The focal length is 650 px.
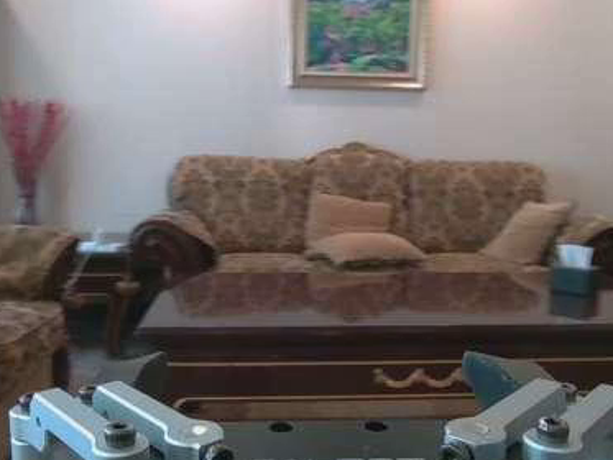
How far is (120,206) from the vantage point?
377.1 cm

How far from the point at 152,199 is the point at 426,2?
1.998m

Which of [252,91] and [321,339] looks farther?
[252,91]

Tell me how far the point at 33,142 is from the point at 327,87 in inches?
67.77

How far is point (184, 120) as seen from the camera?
376.5cm

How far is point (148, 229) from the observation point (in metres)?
2.843

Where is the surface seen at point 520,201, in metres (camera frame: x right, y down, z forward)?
(1.182, -0.161, 3.634)

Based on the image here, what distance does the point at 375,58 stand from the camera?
3838 millimetres

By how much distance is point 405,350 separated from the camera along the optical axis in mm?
1745

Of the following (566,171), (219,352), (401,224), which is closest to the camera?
(219,352)

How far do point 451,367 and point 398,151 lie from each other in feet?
7.540

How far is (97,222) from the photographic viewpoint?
12.320ft

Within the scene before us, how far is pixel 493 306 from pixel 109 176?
2539 mm

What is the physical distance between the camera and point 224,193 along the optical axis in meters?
3.514

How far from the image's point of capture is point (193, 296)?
6.733 feet

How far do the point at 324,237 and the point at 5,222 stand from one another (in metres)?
1.754

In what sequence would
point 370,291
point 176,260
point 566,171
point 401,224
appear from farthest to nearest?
1. point 566,171
2. point 401,224
3. point 176,260
4. point 370,291

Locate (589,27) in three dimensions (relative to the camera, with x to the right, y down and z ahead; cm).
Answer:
(170.5, -122.9, 393.6)

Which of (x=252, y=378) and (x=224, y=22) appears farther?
(x=224, y=22)

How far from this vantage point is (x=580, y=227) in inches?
122.53

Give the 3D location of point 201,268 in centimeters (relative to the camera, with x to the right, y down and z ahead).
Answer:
(-48.3, 17.5, 294.7)

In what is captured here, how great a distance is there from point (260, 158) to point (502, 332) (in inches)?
83.20

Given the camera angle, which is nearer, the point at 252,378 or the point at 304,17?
the point at 252,378
